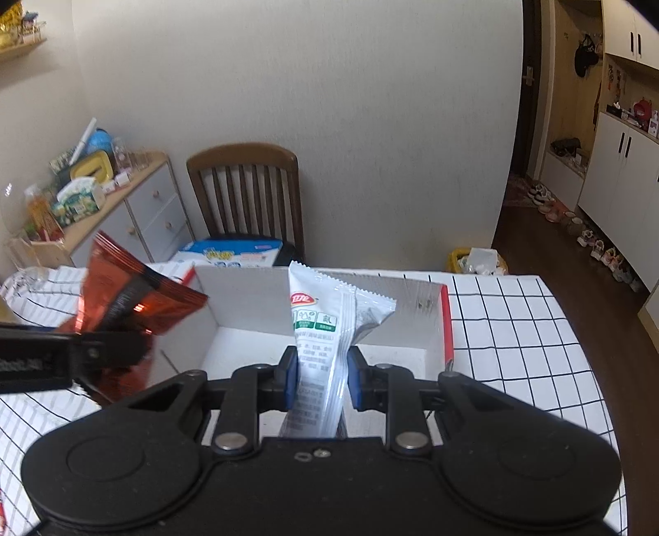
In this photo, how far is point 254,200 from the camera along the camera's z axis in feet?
3.495

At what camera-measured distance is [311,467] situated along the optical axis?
0.051 meters

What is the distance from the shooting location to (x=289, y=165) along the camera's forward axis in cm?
86.4

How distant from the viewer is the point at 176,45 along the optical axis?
692mm

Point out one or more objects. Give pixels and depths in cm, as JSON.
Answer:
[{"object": "open box", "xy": [247, 305], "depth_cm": 35.1}, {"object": "white packet", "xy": [325, 330], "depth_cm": 13.7}]

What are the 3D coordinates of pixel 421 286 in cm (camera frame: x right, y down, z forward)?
(9.4, 0.4, 28.3)

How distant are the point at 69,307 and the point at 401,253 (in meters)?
1.137

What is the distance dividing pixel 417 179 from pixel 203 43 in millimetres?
867

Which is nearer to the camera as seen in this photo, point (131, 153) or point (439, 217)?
point (131, 153)

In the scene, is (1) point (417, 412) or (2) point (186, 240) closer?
(1) point (417, 412)

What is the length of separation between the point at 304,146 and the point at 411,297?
819 mm

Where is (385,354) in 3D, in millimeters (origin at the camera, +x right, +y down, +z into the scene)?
(71, 84, 343)

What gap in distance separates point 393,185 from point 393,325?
2.690 feet

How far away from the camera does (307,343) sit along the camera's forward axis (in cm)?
13.3

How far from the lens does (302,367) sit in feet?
0.411

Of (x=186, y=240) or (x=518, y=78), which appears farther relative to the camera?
(x=186, y=240)

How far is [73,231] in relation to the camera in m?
0.627

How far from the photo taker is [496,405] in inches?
2.77
